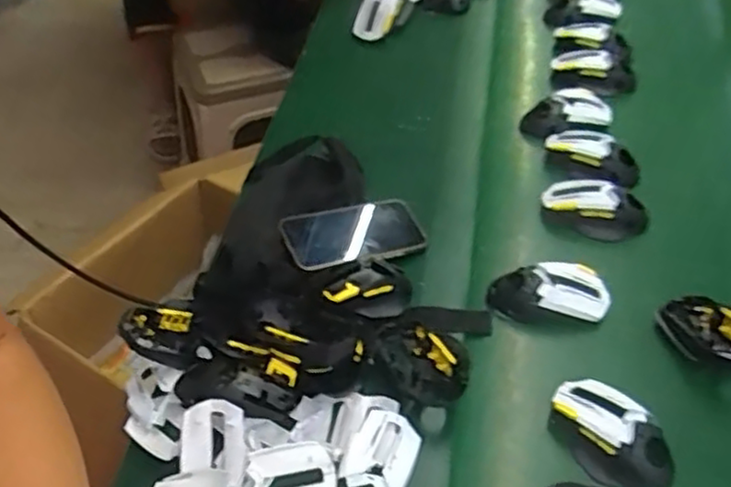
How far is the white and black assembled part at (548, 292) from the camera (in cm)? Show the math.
Edge pixels: (485, 296), (611, 298)
True size ≈ 13.5 cm
Apparent size = √((611 − 485)² + (298 − 296)²) = 126 px
Focal length ≈ 700 px
Depth = focal length × true size / apparent size = 700 × 13.5 / 126 = 75.0 cm
